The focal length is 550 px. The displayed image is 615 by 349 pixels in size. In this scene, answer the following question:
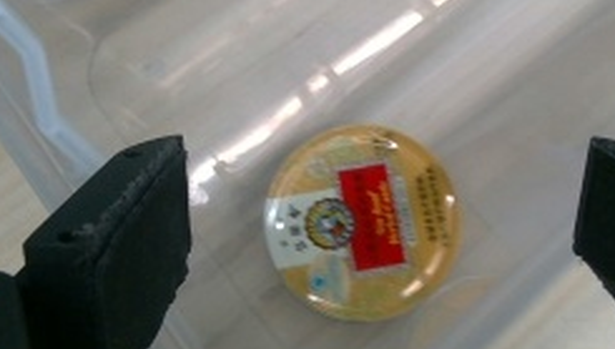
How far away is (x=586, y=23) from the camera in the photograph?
9.12 inches

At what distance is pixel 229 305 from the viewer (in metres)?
0.22

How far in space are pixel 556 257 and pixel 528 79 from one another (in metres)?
0.08

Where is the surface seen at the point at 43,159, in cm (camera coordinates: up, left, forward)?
(0.7, 11.2, 23.7)

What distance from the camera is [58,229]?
7.0 cm

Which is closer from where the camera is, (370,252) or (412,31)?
(370,252)

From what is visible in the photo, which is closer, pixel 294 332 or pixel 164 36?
pixel 294 332

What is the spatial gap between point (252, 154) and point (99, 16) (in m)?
0.10

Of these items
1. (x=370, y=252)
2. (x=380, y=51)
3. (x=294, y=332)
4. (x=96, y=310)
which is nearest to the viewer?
(x=96, y=310)

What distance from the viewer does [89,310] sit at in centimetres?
6.9

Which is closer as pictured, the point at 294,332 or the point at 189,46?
the point at 294,332

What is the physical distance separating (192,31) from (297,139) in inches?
2.77

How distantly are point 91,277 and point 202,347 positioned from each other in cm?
16.0

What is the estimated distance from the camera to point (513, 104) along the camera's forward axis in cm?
22.7

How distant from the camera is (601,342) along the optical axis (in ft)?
0.68

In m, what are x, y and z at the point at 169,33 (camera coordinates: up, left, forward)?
(0.064, 0.062, 0.246)

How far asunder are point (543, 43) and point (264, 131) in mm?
128

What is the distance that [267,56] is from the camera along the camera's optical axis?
9.43 inches

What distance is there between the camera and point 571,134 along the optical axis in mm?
222

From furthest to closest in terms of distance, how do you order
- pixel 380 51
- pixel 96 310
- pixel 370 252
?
pixel 380 51, pixel 370 252, pixel 96 310

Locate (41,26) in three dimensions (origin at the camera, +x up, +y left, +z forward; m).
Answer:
(0.068, 0.122, 0.251)

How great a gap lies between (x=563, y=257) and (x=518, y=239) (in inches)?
0.73

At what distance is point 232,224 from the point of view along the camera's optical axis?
22.6 centimetres
